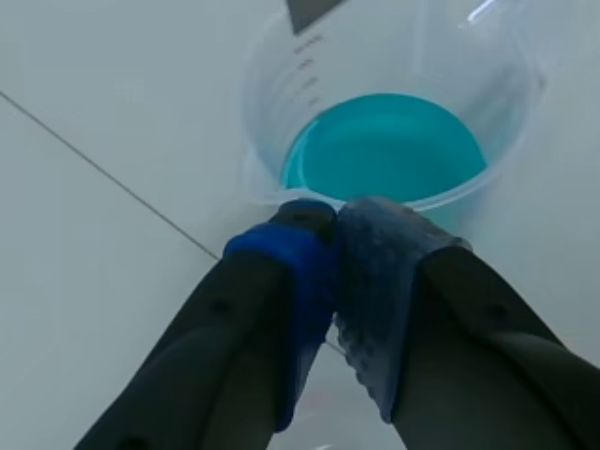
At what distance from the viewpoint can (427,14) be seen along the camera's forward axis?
0.27m

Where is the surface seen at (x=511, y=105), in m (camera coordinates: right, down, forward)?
(0.086, -0.049, 0.303)

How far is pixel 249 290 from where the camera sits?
0.10 m

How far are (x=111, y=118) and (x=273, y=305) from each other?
27.0 cm

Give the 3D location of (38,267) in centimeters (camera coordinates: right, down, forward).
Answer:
(-11.5, 1.9, 31.9)

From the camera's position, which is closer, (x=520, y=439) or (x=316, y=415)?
(x=520, y=439)

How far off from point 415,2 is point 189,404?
8.56 inches

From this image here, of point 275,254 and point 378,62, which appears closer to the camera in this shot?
point 275,254

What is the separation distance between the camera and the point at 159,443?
0.07 m

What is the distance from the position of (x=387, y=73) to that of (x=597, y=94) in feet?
0.31

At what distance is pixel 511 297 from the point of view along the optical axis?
9.6 cm

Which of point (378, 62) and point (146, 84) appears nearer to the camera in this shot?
point (378, 62)

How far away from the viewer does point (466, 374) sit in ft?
0.29

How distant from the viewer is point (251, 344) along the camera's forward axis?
90mm

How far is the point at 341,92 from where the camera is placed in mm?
300

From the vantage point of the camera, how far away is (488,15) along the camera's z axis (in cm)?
26.1

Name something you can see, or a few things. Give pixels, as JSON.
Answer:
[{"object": "blue beaker", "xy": [385, 144]}]

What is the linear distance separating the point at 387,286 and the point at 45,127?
0.927 feet
